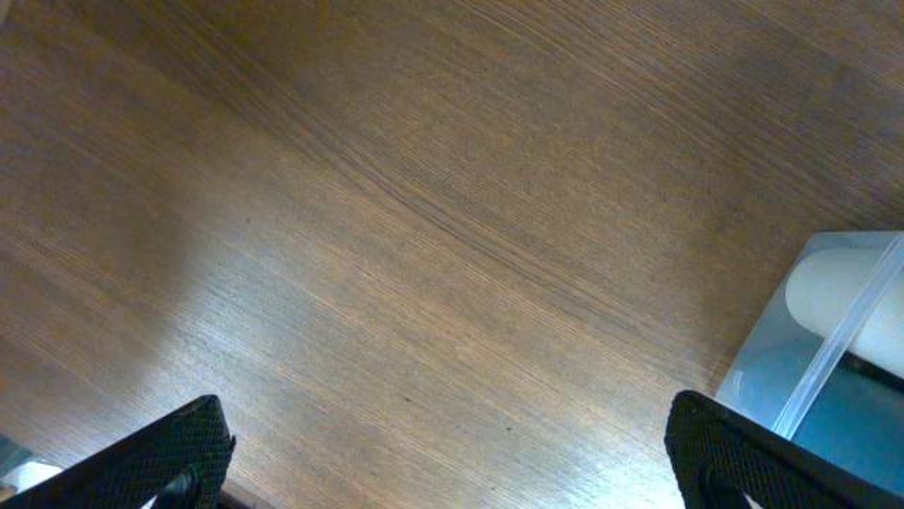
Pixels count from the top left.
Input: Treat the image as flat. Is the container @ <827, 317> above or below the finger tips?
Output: above
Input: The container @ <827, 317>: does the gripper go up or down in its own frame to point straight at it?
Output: down
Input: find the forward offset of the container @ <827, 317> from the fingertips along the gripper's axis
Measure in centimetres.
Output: 16.9 centimetres
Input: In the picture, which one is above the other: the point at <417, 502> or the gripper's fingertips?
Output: the gripper's fingertips
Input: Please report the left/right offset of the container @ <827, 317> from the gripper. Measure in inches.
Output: 9.3 inches to the right
